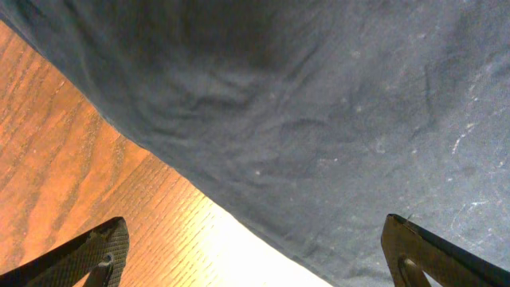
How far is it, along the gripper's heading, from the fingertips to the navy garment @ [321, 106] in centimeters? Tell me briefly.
10.3 centimeters along the approach axis.
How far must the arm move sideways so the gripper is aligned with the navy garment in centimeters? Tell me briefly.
Looks like 4.7 centimeters right.
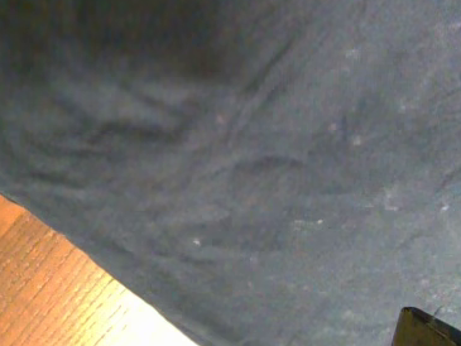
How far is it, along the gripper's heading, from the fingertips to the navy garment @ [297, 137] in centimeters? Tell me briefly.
10.3 centimeters along the approach axis.
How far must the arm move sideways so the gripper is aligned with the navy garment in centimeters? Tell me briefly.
Looks like 4.7 centimeters right.
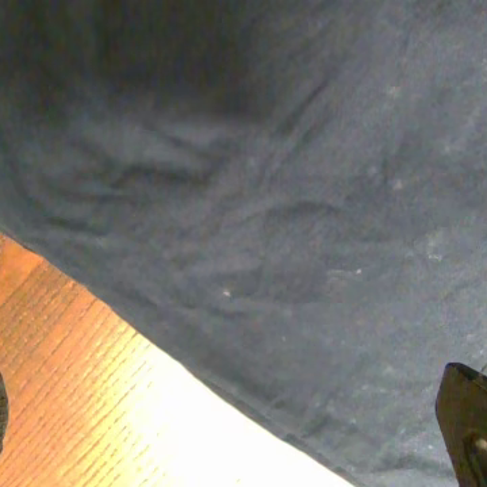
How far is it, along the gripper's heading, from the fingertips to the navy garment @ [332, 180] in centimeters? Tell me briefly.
10.3 centimeters along the approach axis.
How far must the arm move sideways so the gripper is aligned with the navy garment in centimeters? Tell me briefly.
Looks like 4.6 centimeters right.
